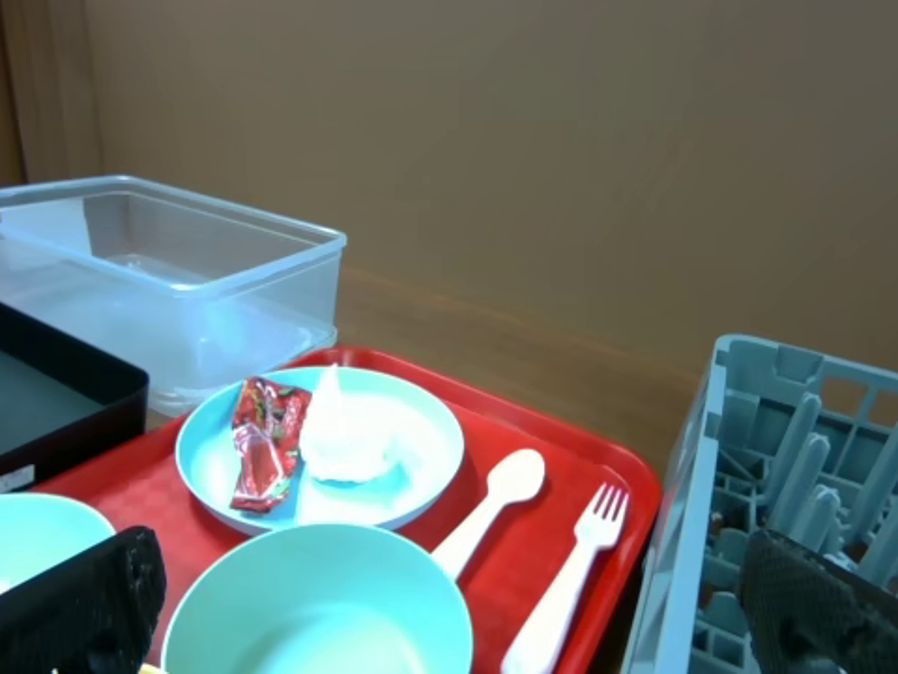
Q1. Which side of the photo is the red snack wrapper not on, left or right?
A1. Right.

Q2. On which side of the red snack wrapper, right or left as the camera sees it, should a brace go so it doesn't tip when the gripper pulls it sideways?
A2. Right.

Q3. If air were blown at the red tray @ (x=128, y=480) from the outside inward toward the photo's middle, which way would the red tray @ (x=128, y=480) be pushed, left or right?
A3. Right.

